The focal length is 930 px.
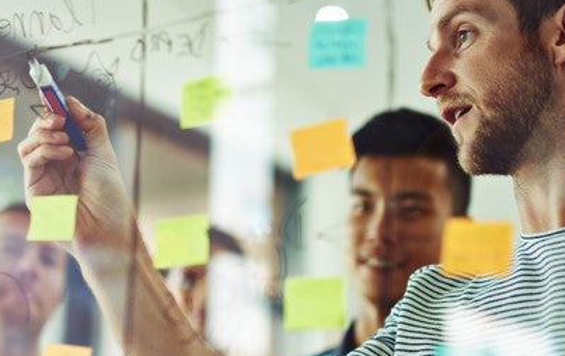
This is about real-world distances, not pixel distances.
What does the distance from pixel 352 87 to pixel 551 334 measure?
415 millimetres

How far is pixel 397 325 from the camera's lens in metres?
1.05

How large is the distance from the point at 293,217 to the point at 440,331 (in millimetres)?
256

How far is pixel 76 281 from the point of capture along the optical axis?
4.21 ft

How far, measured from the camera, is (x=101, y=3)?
133 centimetres

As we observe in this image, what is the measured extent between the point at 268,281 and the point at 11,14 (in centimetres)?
56

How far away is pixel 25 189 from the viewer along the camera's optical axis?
129 cm

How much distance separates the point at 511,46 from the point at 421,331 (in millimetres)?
321

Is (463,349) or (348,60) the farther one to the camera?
(348,60)

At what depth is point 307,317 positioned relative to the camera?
115 centimetres

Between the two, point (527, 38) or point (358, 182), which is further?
point (358, 182)

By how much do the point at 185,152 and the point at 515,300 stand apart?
0.51 m

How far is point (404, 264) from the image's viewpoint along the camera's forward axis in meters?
1.13

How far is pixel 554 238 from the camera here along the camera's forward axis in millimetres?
949

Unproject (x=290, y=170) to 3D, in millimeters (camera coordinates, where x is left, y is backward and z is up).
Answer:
(-11, -1194, 10)

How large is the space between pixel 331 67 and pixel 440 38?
0.55ft

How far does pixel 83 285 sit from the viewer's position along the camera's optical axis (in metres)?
1.27

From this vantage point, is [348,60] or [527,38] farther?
[348,60]

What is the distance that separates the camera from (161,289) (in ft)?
3.83

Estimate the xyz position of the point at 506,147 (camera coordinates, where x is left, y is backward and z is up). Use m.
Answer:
(-0.24, -0.99, 0.03)

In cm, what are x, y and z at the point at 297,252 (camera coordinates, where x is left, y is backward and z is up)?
(-2, -117, -9)
